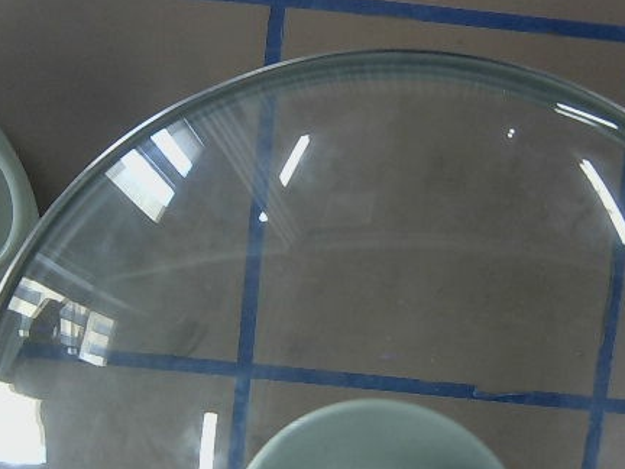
> What's nearer the camera in this picture, the surface at (507, 298) or the surface at (75, 446)?
The surface at (75, 446)
> What's the depth to the surface at (355, 432)?
16.1cm
> What distance separates the surface at (145, 144) from the camera?
21.2cm
> What's the camera's distance to the surface at (622, 382)?
41.7cm
> distance camera the surface at (575, 356)
43.0cm
